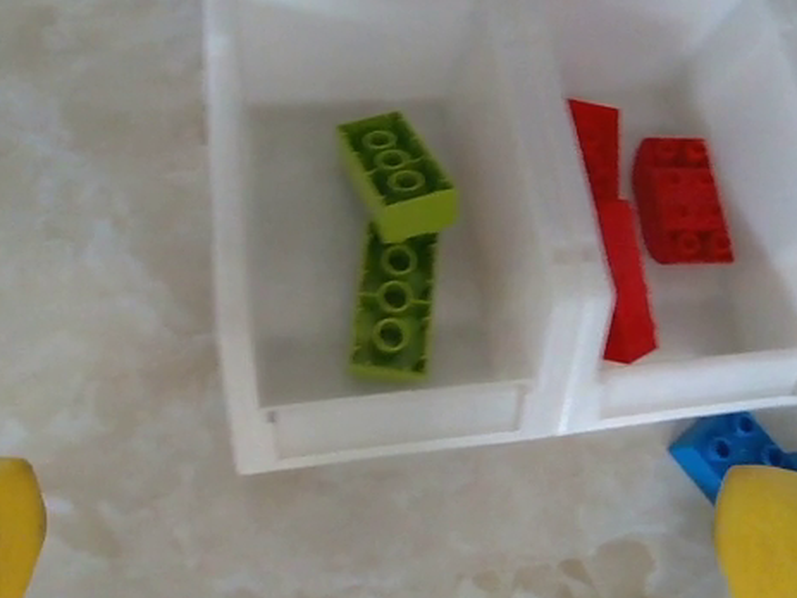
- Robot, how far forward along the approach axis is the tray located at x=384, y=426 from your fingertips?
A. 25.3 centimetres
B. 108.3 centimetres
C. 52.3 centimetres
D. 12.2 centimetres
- D
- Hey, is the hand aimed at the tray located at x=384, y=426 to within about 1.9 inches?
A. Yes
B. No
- B
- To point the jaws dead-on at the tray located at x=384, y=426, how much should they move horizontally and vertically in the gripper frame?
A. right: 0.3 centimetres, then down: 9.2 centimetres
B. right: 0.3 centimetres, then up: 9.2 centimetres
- A
